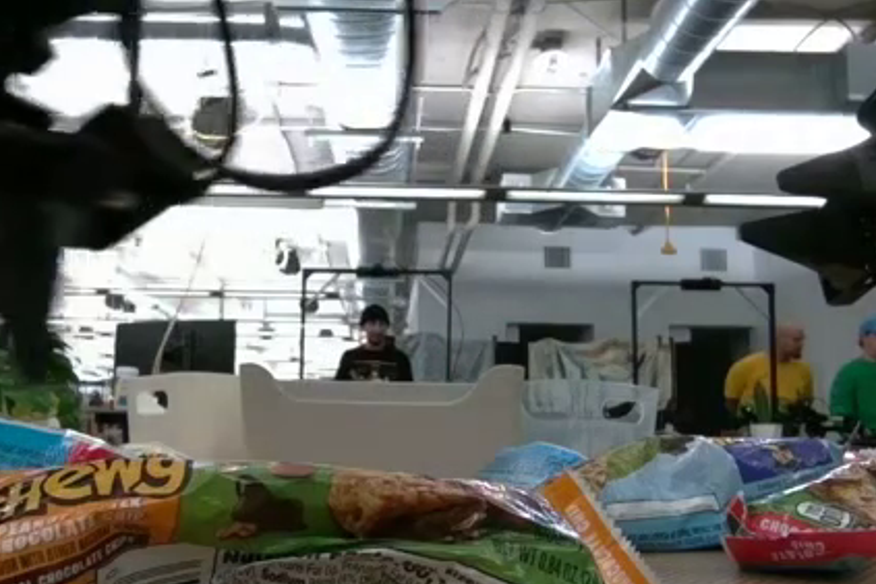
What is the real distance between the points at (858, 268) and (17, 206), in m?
0.44
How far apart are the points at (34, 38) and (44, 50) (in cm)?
0.4
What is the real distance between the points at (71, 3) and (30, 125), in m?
0.04
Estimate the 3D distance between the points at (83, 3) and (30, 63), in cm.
2.8
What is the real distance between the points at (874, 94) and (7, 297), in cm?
47.8
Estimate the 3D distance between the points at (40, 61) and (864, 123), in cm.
46.0
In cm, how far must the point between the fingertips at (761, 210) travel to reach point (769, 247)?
3.3
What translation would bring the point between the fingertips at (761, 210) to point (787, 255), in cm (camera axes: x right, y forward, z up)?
2.9, 2.3, -2.2
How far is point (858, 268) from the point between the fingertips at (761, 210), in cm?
7.6
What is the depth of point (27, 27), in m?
0.20
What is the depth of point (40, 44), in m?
0.20
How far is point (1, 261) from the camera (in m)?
0.20
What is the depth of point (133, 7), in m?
0.20
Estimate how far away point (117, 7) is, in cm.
20.5
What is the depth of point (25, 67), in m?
0.21
